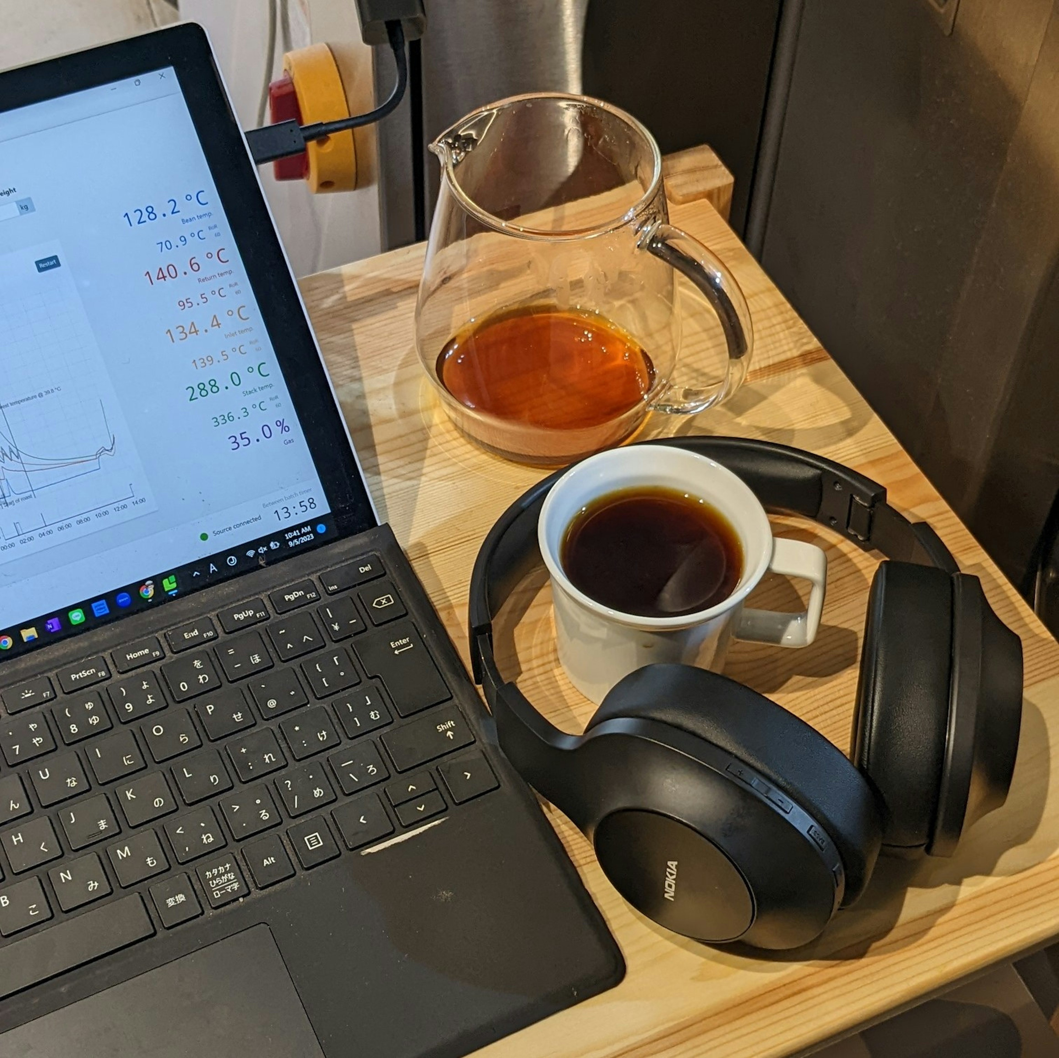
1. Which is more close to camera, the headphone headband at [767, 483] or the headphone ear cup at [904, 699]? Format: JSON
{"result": "headphone ear cup"}
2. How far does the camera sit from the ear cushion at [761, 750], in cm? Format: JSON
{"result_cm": 52.1}
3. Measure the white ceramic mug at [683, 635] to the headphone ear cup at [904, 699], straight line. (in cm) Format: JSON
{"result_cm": 8.1}
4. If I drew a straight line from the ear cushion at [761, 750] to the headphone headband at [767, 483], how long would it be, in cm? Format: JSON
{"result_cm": 15.7}
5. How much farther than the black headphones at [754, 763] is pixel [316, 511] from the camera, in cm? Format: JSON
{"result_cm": 12.7}
